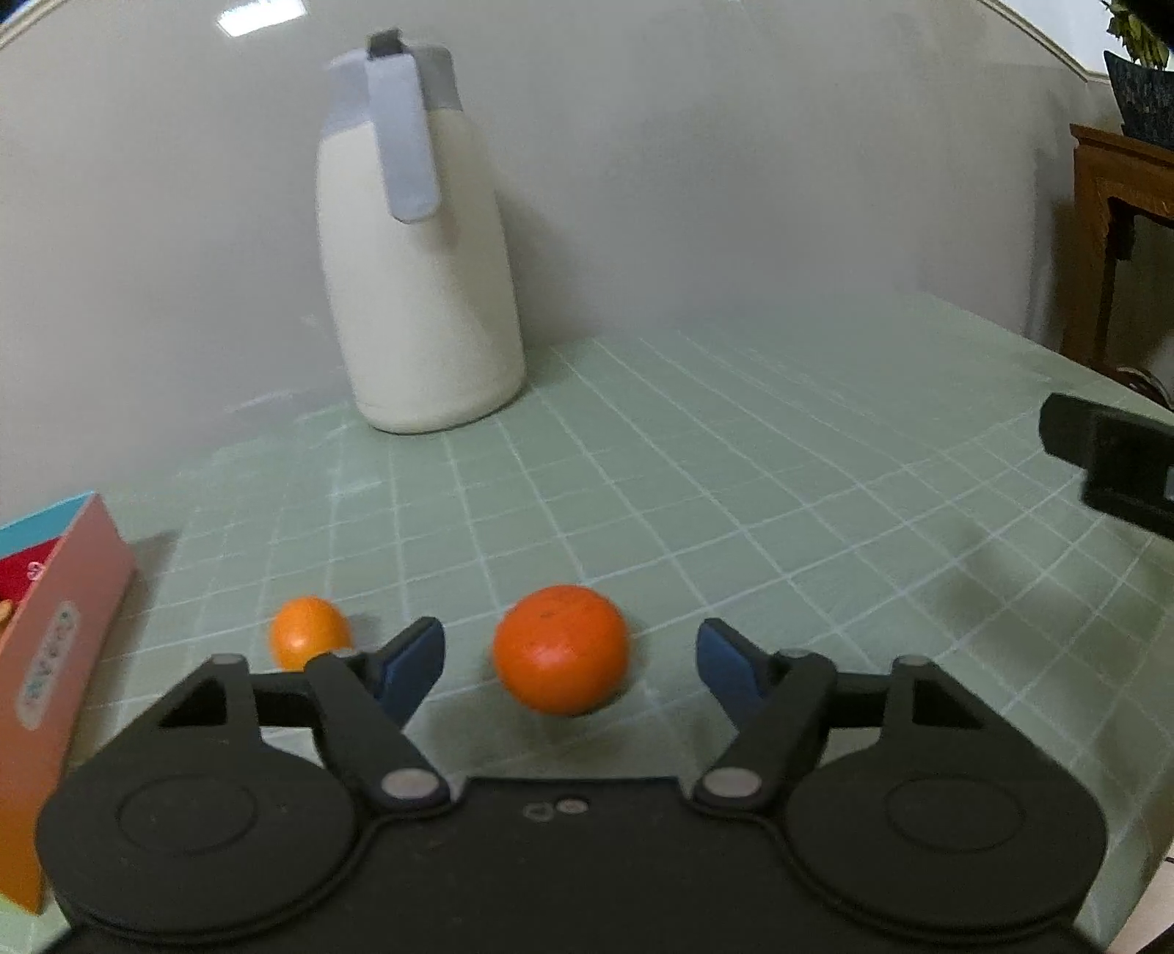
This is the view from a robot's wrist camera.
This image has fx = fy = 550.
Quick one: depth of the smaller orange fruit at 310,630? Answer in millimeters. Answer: 169
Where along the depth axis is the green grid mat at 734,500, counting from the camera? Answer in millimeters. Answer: 251
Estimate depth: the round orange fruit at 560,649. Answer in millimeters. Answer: 147
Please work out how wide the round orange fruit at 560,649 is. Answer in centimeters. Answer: 4.1
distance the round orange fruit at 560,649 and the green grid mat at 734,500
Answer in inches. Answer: 5.4
